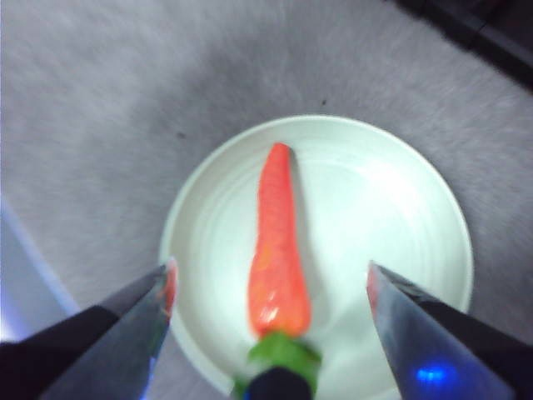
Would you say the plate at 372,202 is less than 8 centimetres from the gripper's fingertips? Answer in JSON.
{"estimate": false}
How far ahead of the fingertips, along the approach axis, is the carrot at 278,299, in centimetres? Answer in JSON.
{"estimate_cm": 7}
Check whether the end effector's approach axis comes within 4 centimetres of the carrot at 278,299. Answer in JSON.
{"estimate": false}
